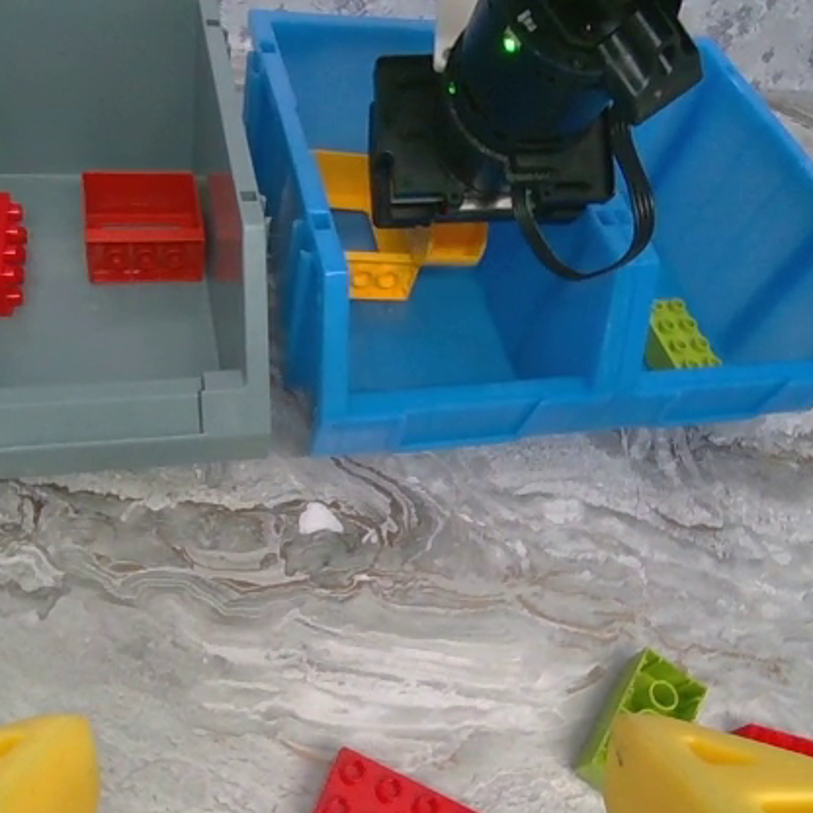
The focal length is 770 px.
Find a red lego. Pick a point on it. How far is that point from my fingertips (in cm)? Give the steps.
Where the fingertips would meet: pixel (350, 758), depth ≈ 9.3 cm
Red lego: pixel (145, 223), depth ≈ 43.4 cm
Ahead = object depth − fingertip depth = 43.4 − 9.3 = 34.1 cm
Right of the fingertips ≈ -11.2 cm
Down from the fingertips ≈ -17.5 cm
Straight-line distance = √(ahead² + right² + down²) = √(34.1² + (-11.2)² + (-17.5)²) = 39.9 cm
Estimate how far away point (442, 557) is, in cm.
38.2
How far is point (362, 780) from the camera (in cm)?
29.9
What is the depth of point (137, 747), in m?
0.310
